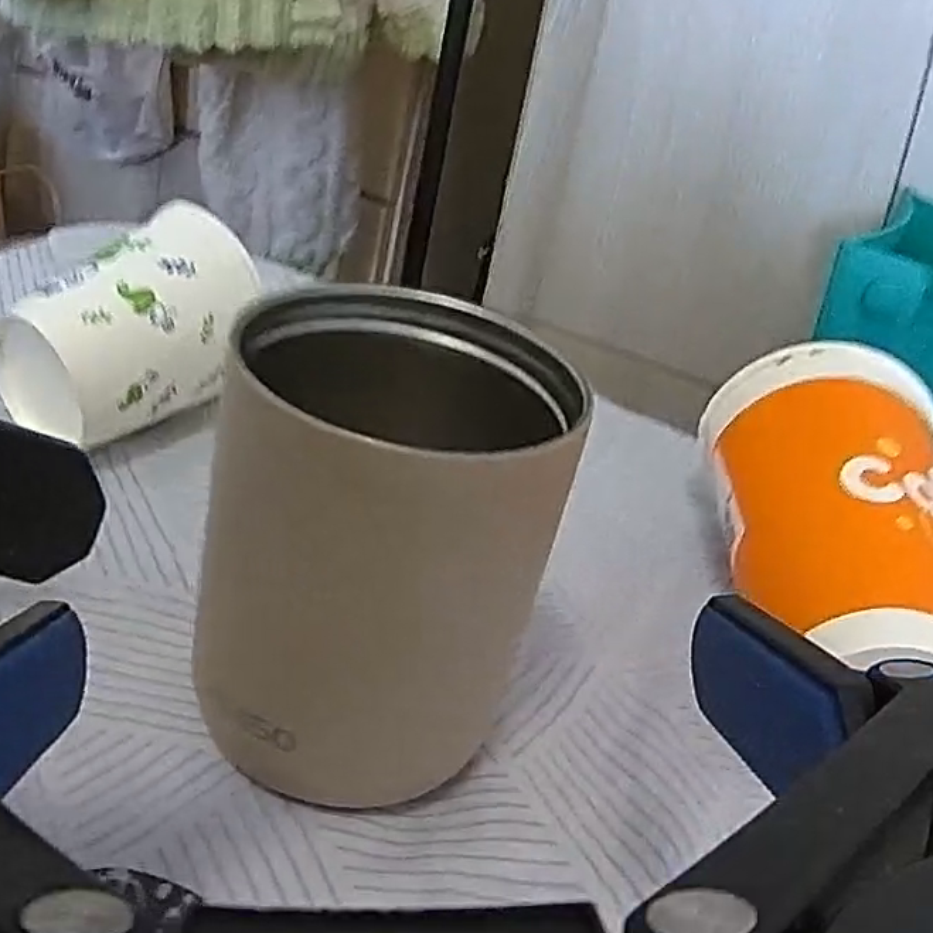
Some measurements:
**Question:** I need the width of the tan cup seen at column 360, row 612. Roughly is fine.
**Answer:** 3 inches

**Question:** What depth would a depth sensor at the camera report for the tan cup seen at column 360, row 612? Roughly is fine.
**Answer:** 8 inches

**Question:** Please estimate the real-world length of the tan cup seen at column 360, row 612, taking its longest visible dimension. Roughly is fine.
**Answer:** 5 inches

